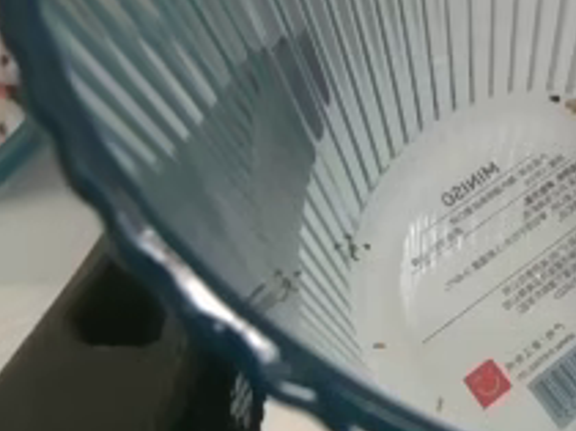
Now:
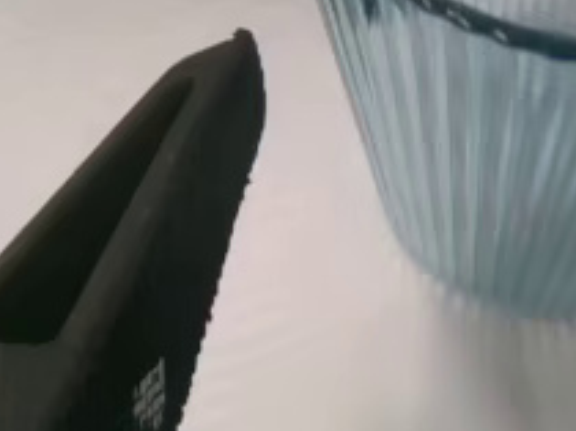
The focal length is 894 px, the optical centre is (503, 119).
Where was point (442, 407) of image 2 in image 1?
out of view
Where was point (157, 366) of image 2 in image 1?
on the gripper
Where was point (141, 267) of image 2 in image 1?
on the gripper
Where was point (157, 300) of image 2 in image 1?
on the gripper
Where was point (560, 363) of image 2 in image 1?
out of view
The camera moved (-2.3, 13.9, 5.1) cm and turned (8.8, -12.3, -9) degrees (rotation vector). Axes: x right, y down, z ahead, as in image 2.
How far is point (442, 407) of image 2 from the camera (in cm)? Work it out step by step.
Match in image 1: out of view, so can't triangulate
Depth by eye ~ 17.4 cm
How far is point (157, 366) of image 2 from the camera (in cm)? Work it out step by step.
Match in image 1: it moves with the camera, so can't triangulate
Depth by eye ~ 8.9 cm
